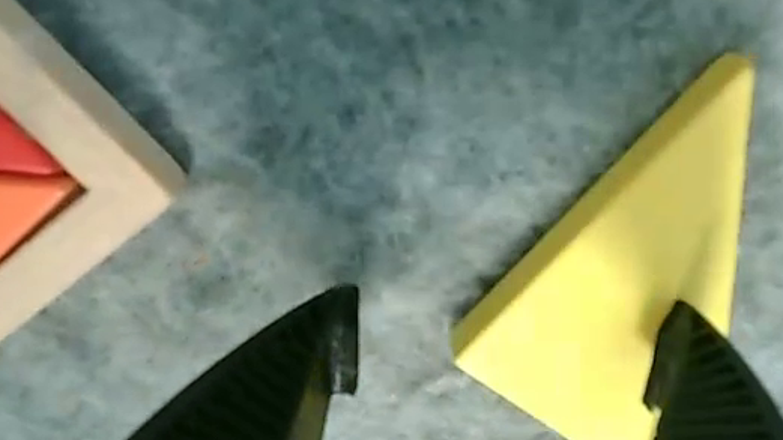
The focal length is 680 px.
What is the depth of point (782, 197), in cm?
11.9
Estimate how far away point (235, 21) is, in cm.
10.6
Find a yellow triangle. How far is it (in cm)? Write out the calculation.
Location: (559, 337)
Edge pixels: (537, 417), (752, 91)
Apparent size = √((752 − 537)² + (417 − 91)²) = 391 px
True size ≈ 6.8 cm
Depth = focal length × true size ÷ apparent size = 680 × 6.8 ÷ 391 = 11.8 cm
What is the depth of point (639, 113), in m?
0.11
